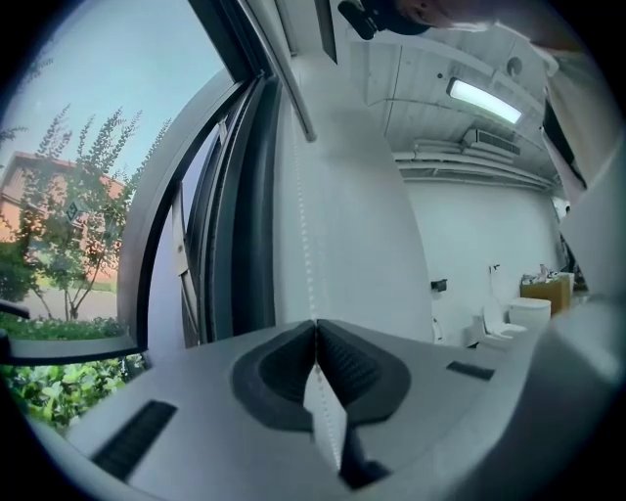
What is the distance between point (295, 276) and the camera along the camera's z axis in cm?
21.6

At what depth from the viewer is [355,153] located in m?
0.24

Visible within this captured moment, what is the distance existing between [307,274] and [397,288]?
129 millimetres

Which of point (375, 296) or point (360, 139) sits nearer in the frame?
point (375, 296)

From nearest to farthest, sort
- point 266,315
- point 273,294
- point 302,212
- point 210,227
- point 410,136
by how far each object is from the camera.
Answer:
1. point 210,227
2. point 266,315
3. point 273,294
4. point 302,212
5. point 410,136

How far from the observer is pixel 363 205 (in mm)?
217

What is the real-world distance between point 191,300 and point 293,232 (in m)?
0.19

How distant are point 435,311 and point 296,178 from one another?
82.11 inches

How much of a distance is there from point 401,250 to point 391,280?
46 millimetres

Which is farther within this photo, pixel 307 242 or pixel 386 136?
pixel 386 136

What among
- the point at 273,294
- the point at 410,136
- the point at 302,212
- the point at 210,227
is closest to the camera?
the point at 210,227

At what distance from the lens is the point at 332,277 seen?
0.21 meters

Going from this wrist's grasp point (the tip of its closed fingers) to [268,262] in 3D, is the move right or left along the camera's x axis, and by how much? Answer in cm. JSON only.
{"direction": "left", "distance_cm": 7.3}

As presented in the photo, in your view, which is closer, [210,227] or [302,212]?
[210,227]

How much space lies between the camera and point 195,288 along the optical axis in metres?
0.17

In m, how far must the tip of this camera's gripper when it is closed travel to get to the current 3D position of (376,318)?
0.12

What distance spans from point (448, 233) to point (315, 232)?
2.25 metres

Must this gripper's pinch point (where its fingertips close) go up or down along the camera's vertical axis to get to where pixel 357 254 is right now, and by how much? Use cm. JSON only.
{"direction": "up", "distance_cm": 4.6}

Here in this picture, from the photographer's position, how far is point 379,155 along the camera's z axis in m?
0.23

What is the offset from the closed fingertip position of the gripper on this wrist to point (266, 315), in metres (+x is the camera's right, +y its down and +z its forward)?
(-0.070, 0.035, 0.073)

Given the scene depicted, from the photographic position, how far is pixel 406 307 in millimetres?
177

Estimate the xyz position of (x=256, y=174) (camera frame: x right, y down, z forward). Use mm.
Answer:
(-95, -126, 224)

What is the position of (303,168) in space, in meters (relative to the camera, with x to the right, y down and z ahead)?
(-0.018, -0.149, 0.253)

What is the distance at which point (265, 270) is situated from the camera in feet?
0.65

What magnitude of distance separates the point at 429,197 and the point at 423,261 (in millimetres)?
2262

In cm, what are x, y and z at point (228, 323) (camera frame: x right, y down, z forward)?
(-10.3, 9.0, 15.3)

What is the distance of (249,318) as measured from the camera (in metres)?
0.17
